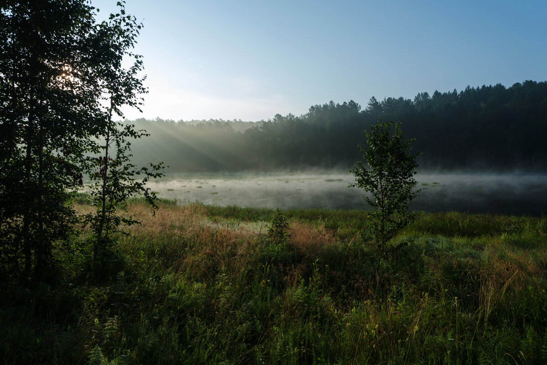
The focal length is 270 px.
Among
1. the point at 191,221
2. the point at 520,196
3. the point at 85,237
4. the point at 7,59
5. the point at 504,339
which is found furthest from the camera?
the point at 520,196

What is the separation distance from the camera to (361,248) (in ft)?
30.8

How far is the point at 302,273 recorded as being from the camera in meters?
7.44

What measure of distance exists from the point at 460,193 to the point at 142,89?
1725 inches

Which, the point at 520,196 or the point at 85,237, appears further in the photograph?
the point at 520,196

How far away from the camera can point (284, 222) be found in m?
10.9

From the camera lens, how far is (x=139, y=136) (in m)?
6.29

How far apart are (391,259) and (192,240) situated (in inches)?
260

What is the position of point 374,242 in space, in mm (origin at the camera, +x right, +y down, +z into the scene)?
(3884, 2334, 10461)

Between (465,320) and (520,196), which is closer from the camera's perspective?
(465,320)

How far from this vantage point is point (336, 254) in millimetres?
8758

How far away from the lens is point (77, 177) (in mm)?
5805

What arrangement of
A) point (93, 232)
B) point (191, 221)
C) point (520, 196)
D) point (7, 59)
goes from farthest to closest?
point (520, 196) > point (191, 221) > point (93, 232) > point (7, 59)

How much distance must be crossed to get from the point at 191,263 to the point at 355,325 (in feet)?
14.7

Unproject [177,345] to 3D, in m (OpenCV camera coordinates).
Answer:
(-1.41, 2.38, 3.95)

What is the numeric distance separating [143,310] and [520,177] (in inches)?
3577

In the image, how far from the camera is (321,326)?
16.0 feet

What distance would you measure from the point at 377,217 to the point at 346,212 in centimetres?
1213

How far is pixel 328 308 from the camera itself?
5.45 metres

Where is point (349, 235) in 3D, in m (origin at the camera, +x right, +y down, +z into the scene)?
(3.58, 2.47, 12.68)

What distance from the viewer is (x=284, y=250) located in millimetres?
8914

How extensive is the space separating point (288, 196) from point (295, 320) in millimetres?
30912
